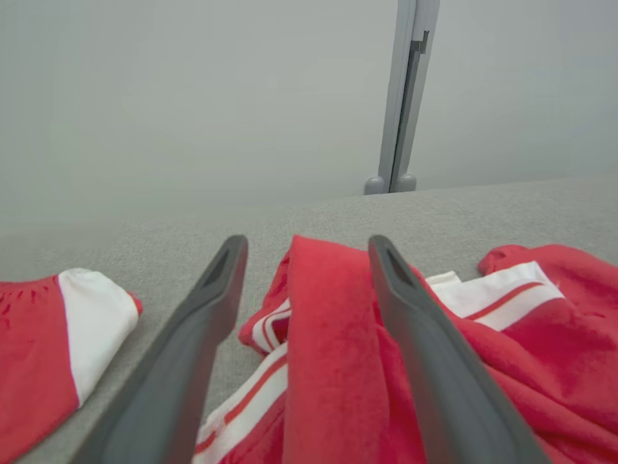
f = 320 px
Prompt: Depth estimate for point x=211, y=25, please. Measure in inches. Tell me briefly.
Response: From where the picture was taken, point x=211, y=25 is about 17.8 in away.

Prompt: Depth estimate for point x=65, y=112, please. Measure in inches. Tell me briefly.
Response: From where the picture was taken, point x=65, y=112 is about 19.5 in away.

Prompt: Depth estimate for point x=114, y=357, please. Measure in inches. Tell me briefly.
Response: From where the picture was taken, point x=114, y=357 is about 7.4 in away.

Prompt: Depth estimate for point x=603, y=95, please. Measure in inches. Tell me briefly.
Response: From where the picture was taken, point x=603, y=95 is about 22.9 in away.

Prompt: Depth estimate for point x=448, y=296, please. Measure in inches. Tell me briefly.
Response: From where the picture was taken, point x=448, y=296 is about 7.2 in away.

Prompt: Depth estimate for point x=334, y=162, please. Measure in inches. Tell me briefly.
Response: From where the picture was taken, point x=334, y=162 is about 23.7 in away.

